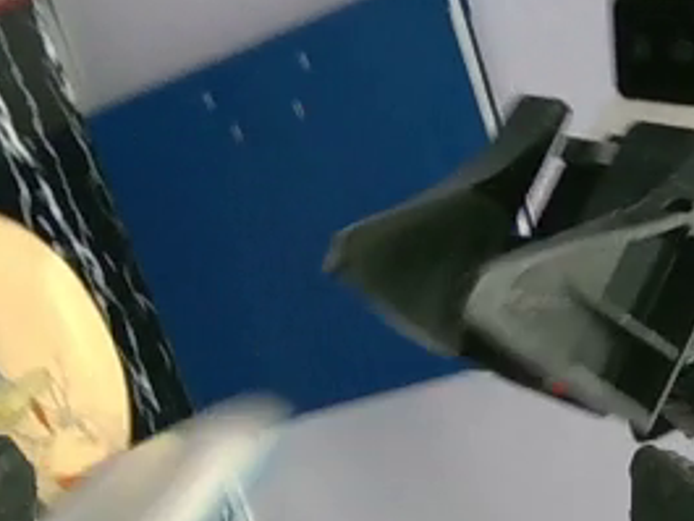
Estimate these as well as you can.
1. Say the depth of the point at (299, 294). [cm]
77.8 centimeters.
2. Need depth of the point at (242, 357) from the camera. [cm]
80.0 centimeters.
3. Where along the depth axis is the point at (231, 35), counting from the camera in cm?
85.9 centimeters.
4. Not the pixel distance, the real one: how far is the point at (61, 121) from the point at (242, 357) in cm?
22.5 centimeters.
